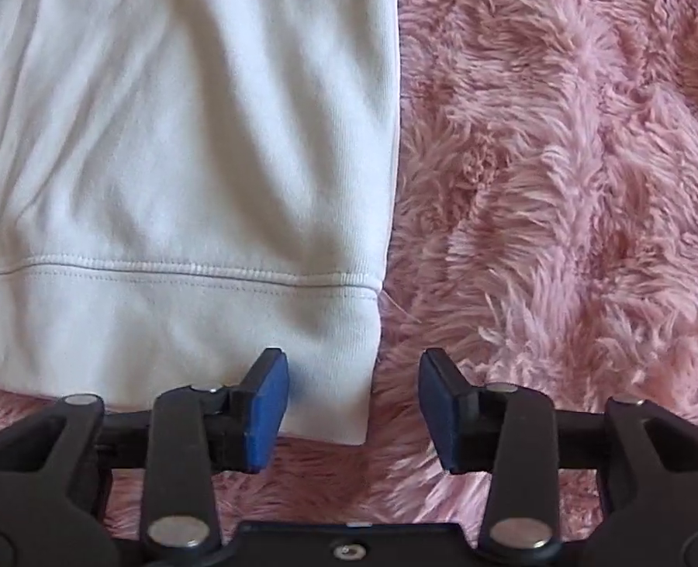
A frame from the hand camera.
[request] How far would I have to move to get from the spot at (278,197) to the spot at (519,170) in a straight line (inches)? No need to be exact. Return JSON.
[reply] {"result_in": 3}
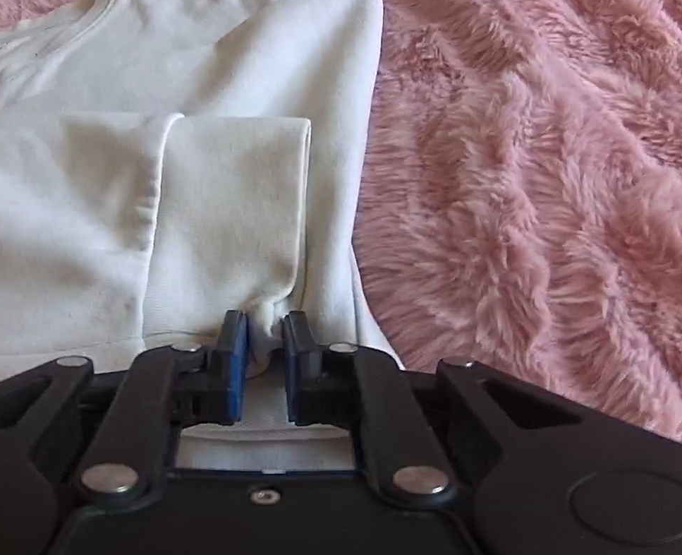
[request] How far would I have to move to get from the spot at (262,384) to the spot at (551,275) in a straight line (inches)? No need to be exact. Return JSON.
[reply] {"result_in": 4}
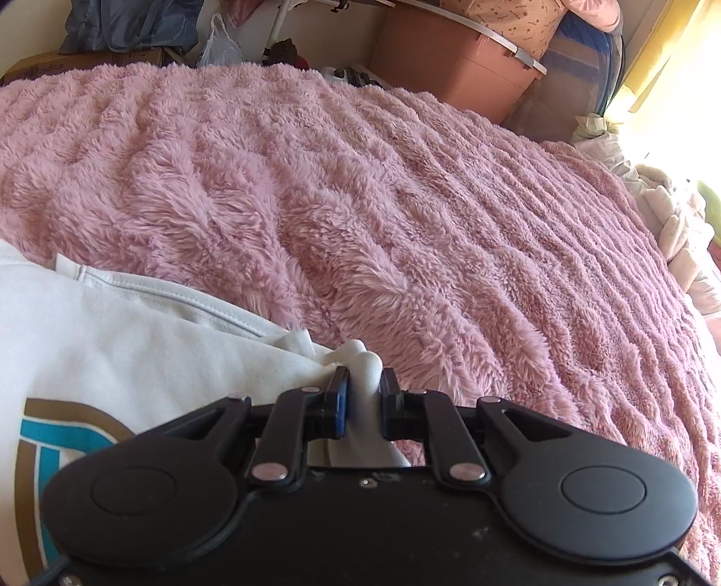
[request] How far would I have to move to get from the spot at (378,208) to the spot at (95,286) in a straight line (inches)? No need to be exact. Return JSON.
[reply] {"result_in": 9}
